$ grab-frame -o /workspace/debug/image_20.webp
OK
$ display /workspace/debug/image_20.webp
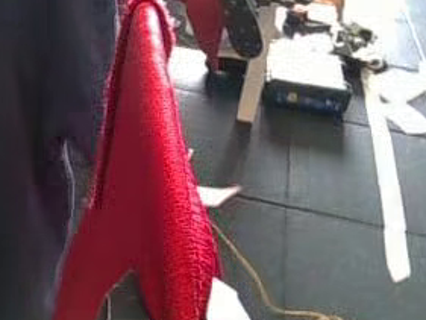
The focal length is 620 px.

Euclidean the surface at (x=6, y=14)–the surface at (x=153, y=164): 0.365 m
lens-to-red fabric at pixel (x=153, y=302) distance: 0.082 m
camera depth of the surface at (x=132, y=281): 0.088 m
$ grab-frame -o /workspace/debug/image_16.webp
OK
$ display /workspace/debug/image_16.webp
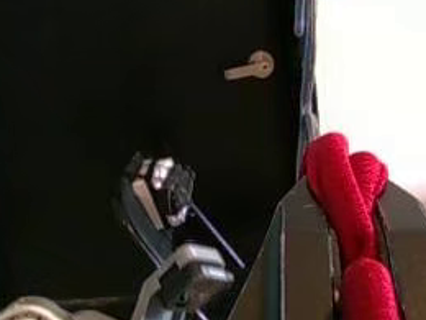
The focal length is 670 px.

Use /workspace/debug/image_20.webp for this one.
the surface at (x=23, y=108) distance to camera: 0.472 m
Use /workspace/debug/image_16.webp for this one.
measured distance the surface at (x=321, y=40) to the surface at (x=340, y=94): 0.138 m
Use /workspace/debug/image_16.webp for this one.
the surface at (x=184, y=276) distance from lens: 0.522 m
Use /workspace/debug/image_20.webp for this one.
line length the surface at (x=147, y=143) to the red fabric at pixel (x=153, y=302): 0.029 m
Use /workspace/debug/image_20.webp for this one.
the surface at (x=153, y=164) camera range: 0.095 m
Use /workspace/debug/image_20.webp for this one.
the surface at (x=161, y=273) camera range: 0.081 m
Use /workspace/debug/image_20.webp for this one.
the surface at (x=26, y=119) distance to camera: 0.480 m
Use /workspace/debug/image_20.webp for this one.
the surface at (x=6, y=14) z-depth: 0.419 m
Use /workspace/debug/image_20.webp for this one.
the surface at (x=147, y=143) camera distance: 0.100 m
